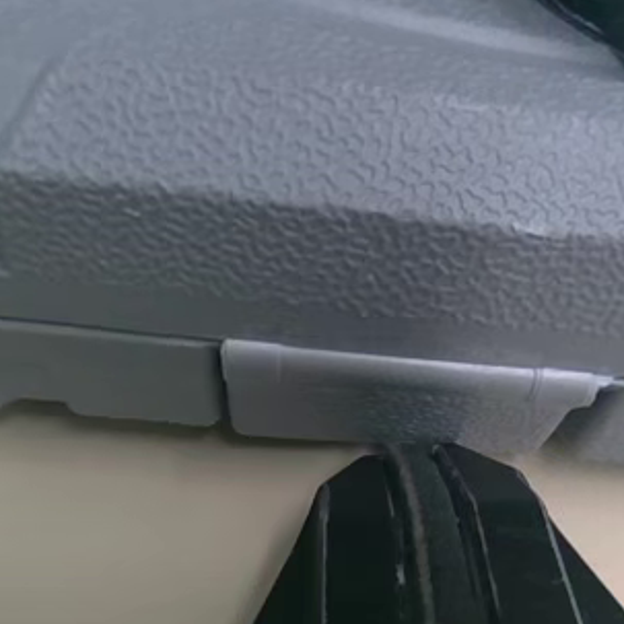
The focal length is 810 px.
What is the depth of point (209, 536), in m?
0.098
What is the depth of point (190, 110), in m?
0.068
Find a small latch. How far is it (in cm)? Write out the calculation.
Pixel: (408, 392)
Edge pixels: (225, 386), (566, 417)
Apparent span = sqrt((566 - 225)^2 + (417 - 386)^2) = 342 px
Real span ≈ 3.6 cm
Depth = focal length * real span / apparent span = 810 * 3.6 / 342 = 8.5 cm
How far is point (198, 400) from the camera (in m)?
0.088
